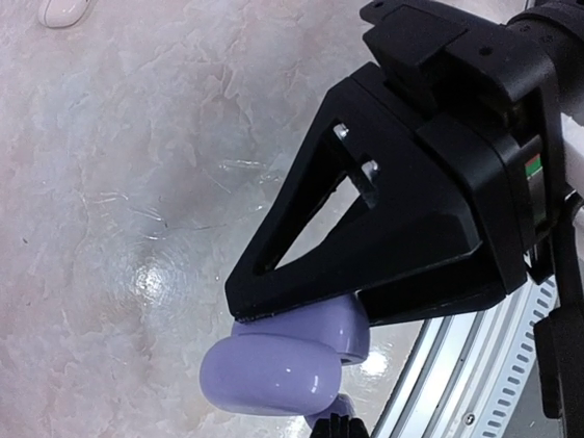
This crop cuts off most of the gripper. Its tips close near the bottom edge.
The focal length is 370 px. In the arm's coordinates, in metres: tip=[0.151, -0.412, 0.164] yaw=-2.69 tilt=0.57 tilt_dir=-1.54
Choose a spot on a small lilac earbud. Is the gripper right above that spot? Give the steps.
Small lilac earbud: pixel (335, 409)
Spot straight below the gripper: (279, 338)
Error right in the image ≈ -0.001 m
Error up in the image ≈ 0.008 m (as if seen from straight overhead; perspective puts the point's pixel below the landing spot)
Image right, in the arm's axes = (cos(yaw), sin(yaw)) = (cos(-2.69), sin(-2.69)) = (-0.900, -0.436)
Image up, in the arm's axes = (-sin(yaw), cos(yaw)) = (0.436, -0.900)
Move = error right × image right + error up × image up = -0.001 × (-0.900, -0.436) + 0.008 × (0.436, -0.900) = (0.004, -0.007) m
New position = tip + move = (0.151, -0.412) + (0.004, -0.007) = (0.155, -0.419) m
Length of the move = √(0.004² + (-0.007)²) = 0.008 m
Lined up (within 0.02 m)? 0.008 < 0.02, so yes
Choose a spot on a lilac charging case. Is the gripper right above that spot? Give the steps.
Lilac charging case: pixel (272, 377)
Spot straight below the gripper: (279, 338)
Error right in the image ≈ -0.017 m
Error up in the image ≈ 0.019 m (as if seen from straight overhead; perspective puts the point's pixel below the landing spot)
Image right, in the arm's axes = (cos(yaw), sin(yaw)) = (cos(-2.69), sin(-2.69)) = (-0.900, -0.436)
Image up, in the arm's axes = (-sin(yaw), cos(yaw)) = (0.436, -0.900)
Move = error right × image right + error up × image up = -0.017 × (-0.900, -0.436) + 0.019 × (0.436, -0.900) = (0.024, -0.010) m
New position = tip + move = (0.151, -0.412) + (0.024, -0.010) = (0.175, -0.422) m
Length of the move = √(0.024² + (-0.010)²) = 0.026 m
Lined up (within 0.02 m)? 0.026 ≥ 0.02, so no
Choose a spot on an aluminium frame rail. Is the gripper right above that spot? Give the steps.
Aluminium frame rail: pixel (473, 390)
Spot straight below the gripper: (279, 338)
Error right in the image ≈ 0.160 m
Error up in the image ≈ -0.060 m
Image right, in the arm's axes = (cos(yaw), sin(yaw)) = (cos(-2.69), sin(-2.69)) = (-0.900, -0.436)
Image up, in the arm's axes = (-sin(yaw), cos(yaw)) = (0.436, -0.900)
Move = error right × image right + error up × image up = 0.160 × (-0.900, -0.436) + (-0.060) × (0.436, -0.900) = (-0.170, -0.016) m
New position = tip + move = (0.151, -0.412) + (-0.170, -0.016) = (-0.019, -0.428) m
Length of the move = √((-0.170)² + (-0.016)²) = 0.171 m
Lined up (within 0.02 m)? 0.171 ≥ 0.02, so no
